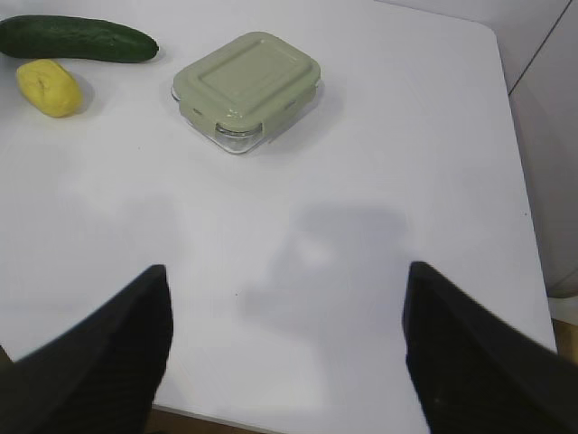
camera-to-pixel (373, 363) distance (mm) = 342
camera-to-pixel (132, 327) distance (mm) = 90
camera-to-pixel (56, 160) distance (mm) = 418
